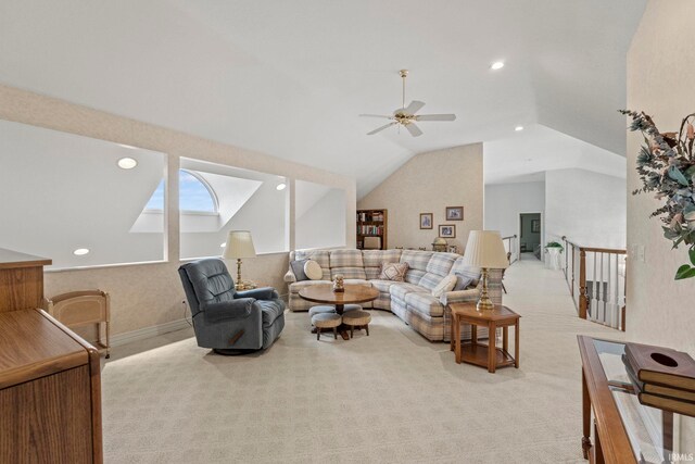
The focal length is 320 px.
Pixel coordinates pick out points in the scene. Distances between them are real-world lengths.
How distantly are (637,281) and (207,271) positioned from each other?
12.4ft

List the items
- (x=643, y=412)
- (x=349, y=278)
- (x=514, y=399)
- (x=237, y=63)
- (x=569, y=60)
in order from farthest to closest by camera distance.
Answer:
(x=349, y=278), (x=237, y=63), (x=569, y=60), (x=514, y=399), (x=643, y=412)

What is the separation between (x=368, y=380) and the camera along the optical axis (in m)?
2.69

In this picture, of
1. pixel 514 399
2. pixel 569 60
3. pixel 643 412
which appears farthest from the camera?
pixel 569 60

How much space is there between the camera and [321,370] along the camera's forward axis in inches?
114

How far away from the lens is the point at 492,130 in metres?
6.01

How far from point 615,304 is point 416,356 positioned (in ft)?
10.8

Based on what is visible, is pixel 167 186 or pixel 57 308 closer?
pixel 57 308

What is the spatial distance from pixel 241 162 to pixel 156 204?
1.52 meters

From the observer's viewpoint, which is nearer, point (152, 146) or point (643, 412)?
point (643, 412)

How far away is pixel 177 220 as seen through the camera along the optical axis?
4.08 m

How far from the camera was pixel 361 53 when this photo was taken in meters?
3.26

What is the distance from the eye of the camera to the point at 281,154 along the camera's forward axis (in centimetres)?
551

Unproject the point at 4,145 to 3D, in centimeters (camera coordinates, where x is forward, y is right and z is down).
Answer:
(295, -320, -81)

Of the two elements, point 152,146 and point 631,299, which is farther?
point 152,146

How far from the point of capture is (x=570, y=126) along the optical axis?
4859 millimetres

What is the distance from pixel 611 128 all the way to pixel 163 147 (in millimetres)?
5624

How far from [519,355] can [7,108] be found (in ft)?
17.3

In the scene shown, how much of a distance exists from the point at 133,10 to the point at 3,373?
3.02 metres

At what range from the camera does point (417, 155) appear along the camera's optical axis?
7.89 meters

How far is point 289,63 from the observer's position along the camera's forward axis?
3.60m

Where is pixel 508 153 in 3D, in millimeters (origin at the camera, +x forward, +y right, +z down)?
(7898, 4029, -1953)

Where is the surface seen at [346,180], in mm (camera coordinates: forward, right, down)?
(7488, -13, -1209)
